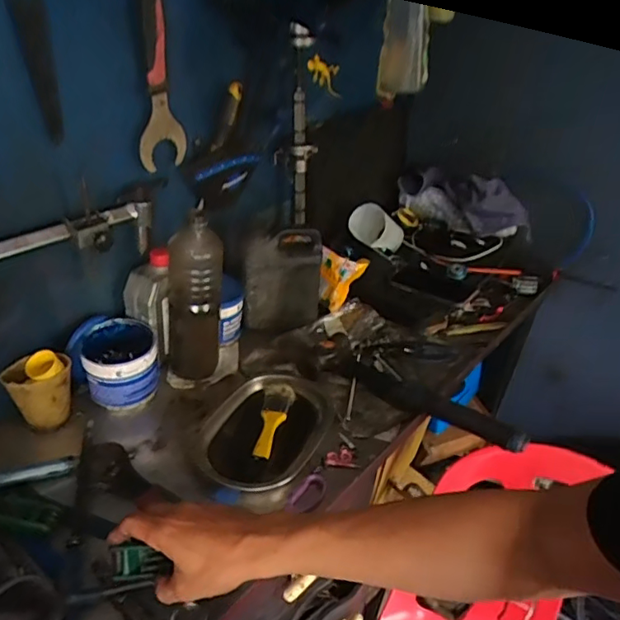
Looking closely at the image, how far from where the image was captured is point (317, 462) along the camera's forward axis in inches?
28.51

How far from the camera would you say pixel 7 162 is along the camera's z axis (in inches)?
24.15

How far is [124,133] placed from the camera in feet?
2.32

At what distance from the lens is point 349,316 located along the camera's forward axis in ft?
3.25

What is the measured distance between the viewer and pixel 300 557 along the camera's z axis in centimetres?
45.7

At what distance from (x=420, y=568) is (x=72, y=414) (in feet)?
1.75

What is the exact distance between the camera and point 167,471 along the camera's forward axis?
697 mm

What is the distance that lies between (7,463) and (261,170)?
56.9 centimetres

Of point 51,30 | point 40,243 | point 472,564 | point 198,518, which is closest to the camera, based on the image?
point 472,564

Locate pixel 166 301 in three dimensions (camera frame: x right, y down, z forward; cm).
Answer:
(-21.3, -1.3, 80.9)

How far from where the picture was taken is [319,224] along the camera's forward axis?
111.3cm

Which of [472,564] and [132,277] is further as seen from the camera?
[132,277]

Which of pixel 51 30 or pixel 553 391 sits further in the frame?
pixel 553 391

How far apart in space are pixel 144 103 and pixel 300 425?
49.3 centimetres

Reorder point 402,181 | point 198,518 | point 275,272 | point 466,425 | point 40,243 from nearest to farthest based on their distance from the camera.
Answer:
point 198,518 < point 40,243 < point 466,425 < point 275,272 < point 402,181

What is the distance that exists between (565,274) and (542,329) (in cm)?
11.7

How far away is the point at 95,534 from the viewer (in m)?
0.64

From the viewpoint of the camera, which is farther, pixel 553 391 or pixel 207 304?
pixel 553 391

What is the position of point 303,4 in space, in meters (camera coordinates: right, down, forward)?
(-0.008, -0.388, 0.697)

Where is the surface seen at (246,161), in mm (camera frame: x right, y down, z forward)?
(-100, -232, 852)

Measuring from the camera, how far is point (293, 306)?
36.99 inches

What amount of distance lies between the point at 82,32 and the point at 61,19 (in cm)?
2.6

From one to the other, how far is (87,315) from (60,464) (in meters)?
0.23
